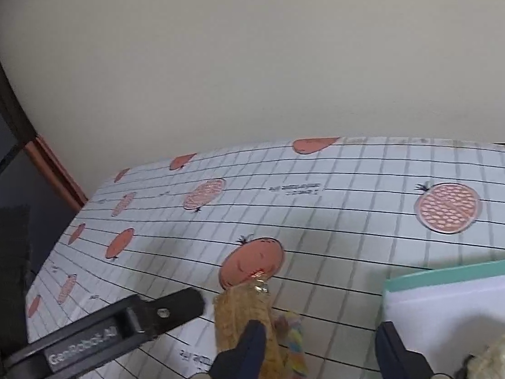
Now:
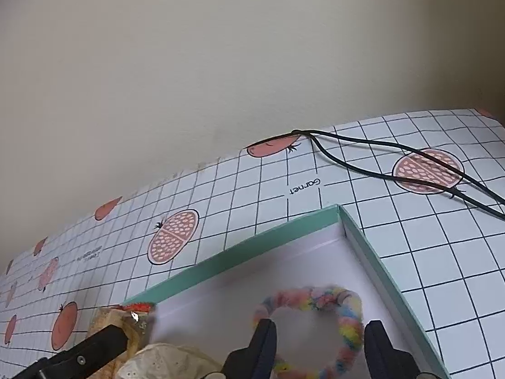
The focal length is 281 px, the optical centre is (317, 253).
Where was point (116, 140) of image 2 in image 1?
[349, 77]
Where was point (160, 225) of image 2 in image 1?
[425, 188]
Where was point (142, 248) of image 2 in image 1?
[404, 207]
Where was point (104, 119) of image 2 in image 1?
[343, 49]
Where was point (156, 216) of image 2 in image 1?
[413, 176]
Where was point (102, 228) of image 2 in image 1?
[312, 164]
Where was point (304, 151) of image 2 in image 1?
out of view
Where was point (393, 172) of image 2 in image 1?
out of view
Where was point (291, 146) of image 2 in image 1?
out of view
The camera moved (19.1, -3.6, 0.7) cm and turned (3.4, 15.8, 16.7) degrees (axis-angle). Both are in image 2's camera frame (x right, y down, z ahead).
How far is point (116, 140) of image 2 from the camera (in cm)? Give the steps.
Same point in image 1: (349, 77)
Lens distortion: too large to triangulate
Estimated depth ~ 31.8 cm
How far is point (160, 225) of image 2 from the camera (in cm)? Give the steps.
Same point in image 1: (425, 188)
Lens distortion: too large to triangulate
Estimated depth ~ 28.2 cm
